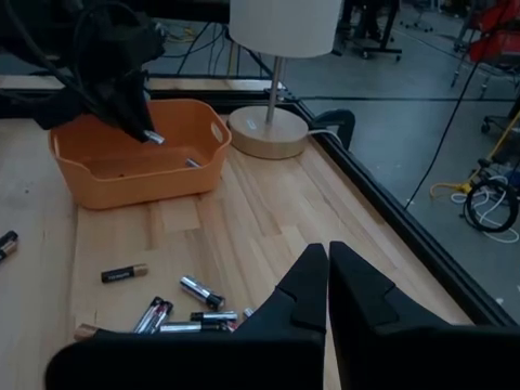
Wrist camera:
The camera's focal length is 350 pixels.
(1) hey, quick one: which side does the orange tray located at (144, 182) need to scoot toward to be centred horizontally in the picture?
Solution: right
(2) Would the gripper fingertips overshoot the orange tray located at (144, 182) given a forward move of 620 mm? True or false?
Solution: true
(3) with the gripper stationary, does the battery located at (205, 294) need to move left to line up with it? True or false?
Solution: false
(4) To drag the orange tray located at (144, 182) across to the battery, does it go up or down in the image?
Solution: down
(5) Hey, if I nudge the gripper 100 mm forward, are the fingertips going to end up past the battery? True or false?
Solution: false
